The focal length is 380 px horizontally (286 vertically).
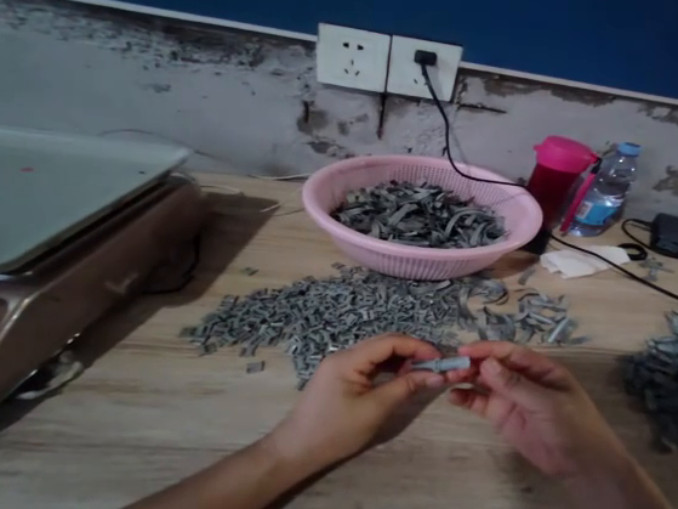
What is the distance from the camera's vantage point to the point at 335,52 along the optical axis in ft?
1.551

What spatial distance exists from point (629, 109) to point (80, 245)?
0.657 meters

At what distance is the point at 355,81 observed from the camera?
497 mm

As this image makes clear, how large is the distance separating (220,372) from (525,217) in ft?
1.244

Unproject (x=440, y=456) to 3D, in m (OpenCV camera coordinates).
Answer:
(0.077, 0.199, 0.291)

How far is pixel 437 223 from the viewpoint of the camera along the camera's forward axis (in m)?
0.506

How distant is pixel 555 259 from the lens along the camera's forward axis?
45.5 cm

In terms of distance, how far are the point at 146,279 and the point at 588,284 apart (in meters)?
0.494

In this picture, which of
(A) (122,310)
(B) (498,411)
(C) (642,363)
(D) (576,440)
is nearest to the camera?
(D) (576,440)

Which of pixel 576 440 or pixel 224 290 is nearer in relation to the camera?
pixel 576 440

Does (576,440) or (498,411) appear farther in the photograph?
(498,411)

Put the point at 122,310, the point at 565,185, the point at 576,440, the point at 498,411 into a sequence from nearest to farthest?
the point at 576,440
the point at 498,411
the point at 122,310
the point at 565,185

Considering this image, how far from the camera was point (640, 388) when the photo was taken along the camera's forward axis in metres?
0.306

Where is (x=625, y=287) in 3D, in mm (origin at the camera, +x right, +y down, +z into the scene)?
(375, 62, 428)

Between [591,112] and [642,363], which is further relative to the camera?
[591,112]

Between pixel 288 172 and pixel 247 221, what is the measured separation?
0.164 m

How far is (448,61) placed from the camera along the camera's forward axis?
0.444 meters

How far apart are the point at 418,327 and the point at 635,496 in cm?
23.2

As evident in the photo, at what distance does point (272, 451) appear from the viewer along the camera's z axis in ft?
0.815

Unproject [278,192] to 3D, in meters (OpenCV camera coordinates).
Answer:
(-0.083, -0.128, 0.632)

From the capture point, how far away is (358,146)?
0.590 meters

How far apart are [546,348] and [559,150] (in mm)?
326

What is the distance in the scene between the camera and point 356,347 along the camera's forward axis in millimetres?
274
